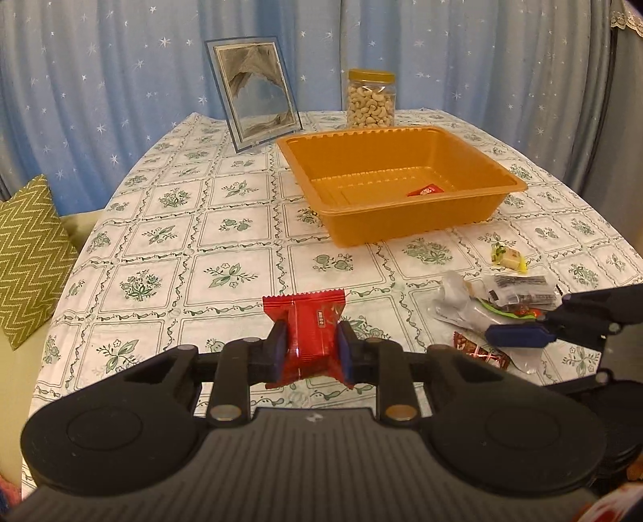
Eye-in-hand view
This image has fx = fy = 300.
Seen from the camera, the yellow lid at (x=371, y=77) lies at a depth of 19.0 in.
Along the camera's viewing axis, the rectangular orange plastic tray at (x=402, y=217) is 11.1 in out.
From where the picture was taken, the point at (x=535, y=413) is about 1.9 in away.
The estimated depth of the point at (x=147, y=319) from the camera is 9.3 in.
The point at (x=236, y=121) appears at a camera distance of 18.7 in.
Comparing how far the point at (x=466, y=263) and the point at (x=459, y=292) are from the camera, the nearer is the point at (x=459, y=292).
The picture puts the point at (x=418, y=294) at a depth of 10.1 in.
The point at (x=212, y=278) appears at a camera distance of 10.9 in.
